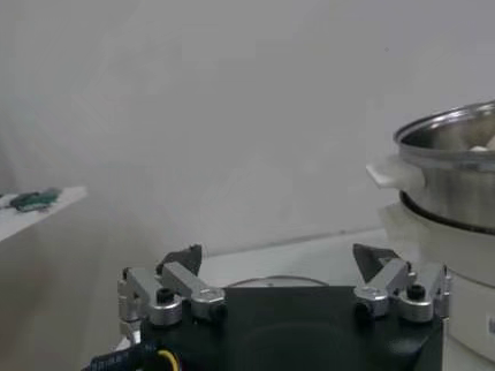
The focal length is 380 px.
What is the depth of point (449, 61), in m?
0.650
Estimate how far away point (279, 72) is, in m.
0.685
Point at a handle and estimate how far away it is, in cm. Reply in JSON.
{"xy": [395, 174], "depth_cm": 38.5}
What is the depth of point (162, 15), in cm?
68.1
